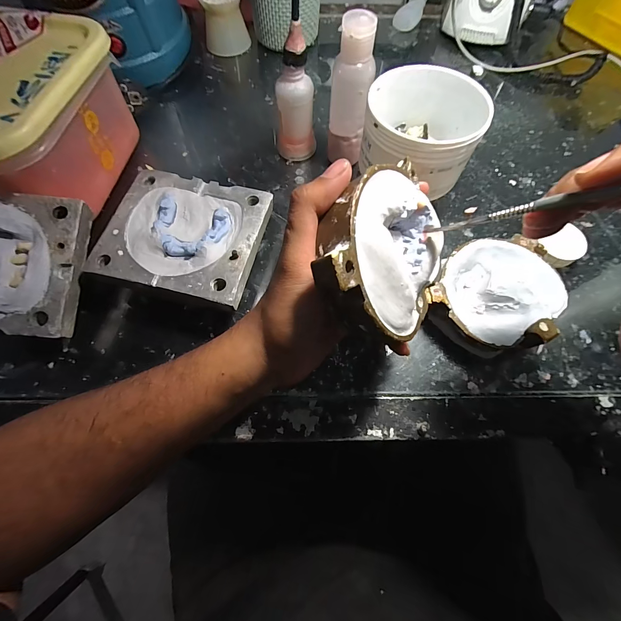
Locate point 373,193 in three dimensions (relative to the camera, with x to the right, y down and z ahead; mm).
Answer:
(33, -61, 161)

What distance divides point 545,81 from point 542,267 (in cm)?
32.0

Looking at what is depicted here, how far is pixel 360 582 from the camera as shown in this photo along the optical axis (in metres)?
0.279

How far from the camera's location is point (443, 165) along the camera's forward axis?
9.13 inches

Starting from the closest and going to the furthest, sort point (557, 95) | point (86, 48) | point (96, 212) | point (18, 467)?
point (18, 467) → point (86, 48) → point (96, 212) → point (557, 95)

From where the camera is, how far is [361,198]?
15.5 centimetres

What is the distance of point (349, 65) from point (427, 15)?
36.2cm

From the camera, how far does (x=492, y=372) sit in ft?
0.839

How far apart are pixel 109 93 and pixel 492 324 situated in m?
0.405

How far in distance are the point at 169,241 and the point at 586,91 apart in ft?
1.881

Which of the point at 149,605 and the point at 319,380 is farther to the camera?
the point at 149,605

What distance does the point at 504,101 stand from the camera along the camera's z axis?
1.296 ft

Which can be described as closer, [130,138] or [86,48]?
[86,48]

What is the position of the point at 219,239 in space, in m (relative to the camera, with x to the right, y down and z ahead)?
(-0.076, -0.059, 0.257)

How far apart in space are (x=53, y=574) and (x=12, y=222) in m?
1.019

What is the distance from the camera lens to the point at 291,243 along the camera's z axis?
0.541ft

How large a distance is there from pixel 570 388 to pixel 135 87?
52.8cm

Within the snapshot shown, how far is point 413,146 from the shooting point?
0.721 ft

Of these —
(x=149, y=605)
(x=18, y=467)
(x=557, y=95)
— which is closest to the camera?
(x=18, y=467)

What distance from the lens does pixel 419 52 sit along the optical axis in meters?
0.438

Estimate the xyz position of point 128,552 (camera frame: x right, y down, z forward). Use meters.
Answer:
(-0.517, 0.688, 0.869)

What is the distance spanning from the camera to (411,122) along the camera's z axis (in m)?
0.287

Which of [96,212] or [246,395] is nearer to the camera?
[246,395]
